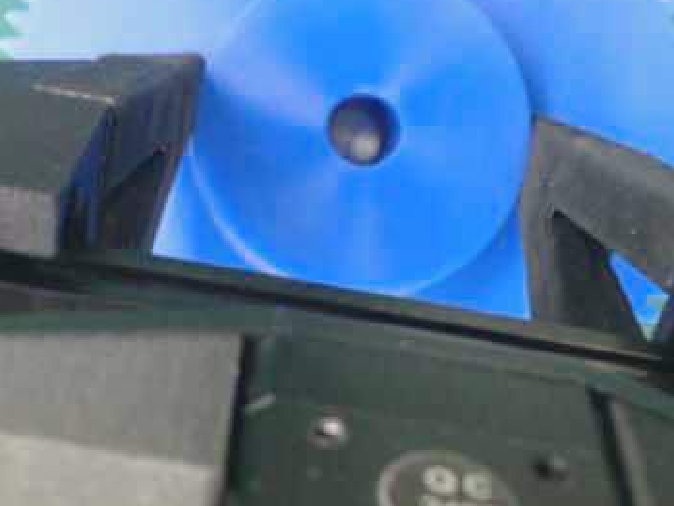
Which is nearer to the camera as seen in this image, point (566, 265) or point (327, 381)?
point (327, 381)

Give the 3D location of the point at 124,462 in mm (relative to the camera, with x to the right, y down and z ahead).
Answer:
(-15, 14, 87)

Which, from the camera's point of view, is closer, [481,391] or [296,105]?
[481,391]

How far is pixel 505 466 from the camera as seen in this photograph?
9.0cm

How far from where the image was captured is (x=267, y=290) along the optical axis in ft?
0.431

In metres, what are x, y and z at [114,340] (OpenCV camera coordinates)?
(-0.017, 0.007, 0.099)

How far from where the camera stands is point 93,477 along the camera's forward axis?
0.087m

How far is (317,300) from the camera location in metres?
0.132

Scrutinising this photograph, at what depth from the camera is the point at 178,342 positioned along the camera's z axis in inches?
3.93

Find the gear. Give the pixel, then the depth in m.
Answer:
[358, 120], 0.182 m

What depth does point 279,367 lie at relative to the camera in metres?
0.097

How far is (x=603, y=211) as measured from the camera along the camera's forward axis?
0.532 feet

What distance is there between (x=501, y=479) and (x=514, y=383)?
13 mm

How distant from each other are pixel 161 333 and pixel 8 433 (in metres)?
0.017

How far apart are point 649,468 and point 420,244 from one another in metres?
0.094

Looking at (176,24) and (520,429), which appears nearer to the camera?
(520,429)

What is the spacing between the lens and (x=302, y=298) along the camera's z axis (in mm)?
132
